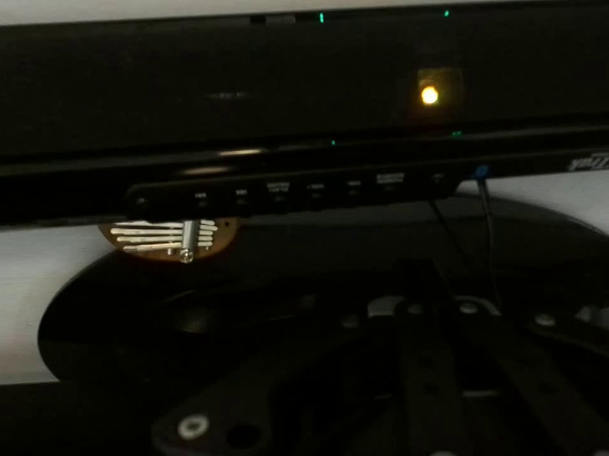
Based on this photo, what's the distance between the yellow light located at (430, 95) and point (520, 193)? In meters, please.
Roughly 0.134 m
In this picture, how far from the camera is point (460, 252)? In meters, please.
Roughly 0.276 m
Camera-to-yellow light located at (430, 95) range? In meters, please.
Roughly 0.161 m
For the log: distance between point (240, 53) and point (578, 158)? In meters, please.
Roughly 0.125 m
